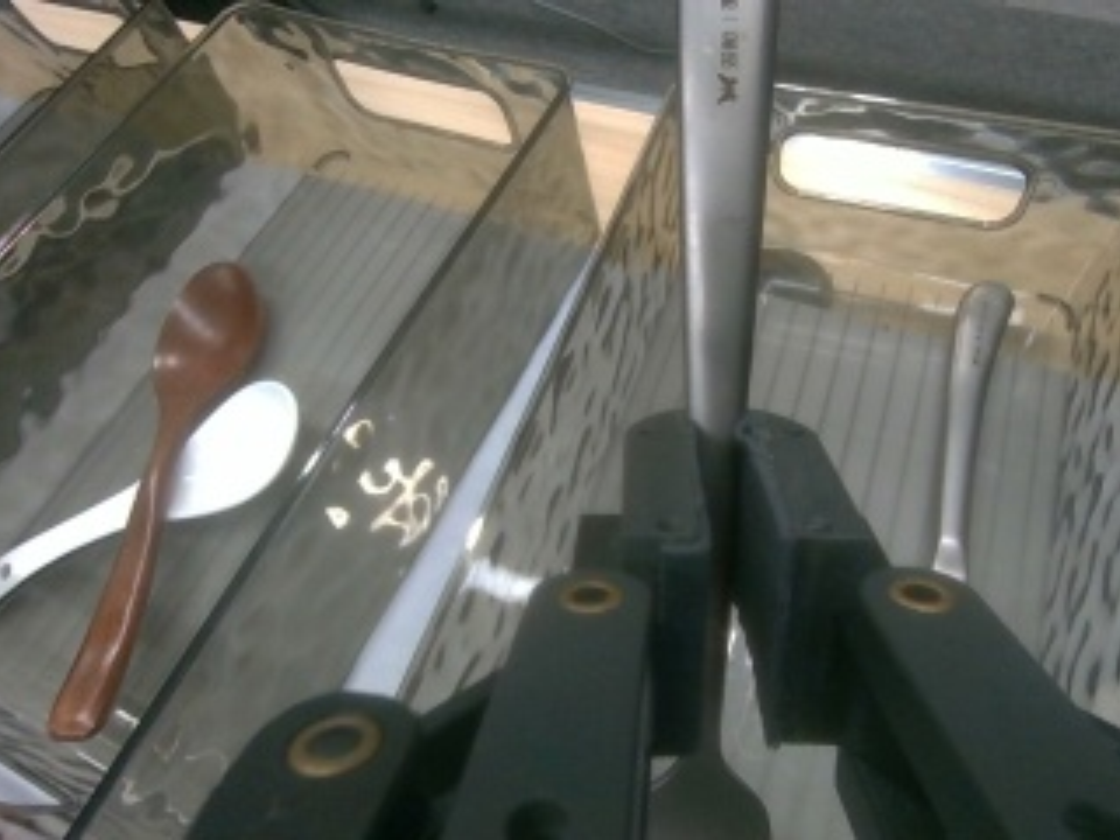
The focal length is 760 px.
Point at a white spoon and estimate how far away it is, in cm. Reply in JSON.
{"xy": [236, 449], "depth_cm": 26.7}
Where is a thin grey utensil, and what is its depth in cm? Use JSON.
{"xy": [985, 306], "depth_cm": 27.8}
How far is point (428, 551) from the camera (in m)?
0.263
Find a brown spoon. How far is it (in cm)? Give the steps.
Position in the image: (211, 334)
Edge pixels: (50, 732), (238, 268)
Size in the image = sqrt((238 - 50)^2 + (732 - 268)^2) = 501 px
True size ≈ 17.5 cm
Depth = focal length * true size / size in the image = 760 * 17.5 / 501 = 26.5 cm
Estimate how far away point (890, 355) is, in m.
0.279
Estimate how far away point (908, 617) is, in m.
0.065
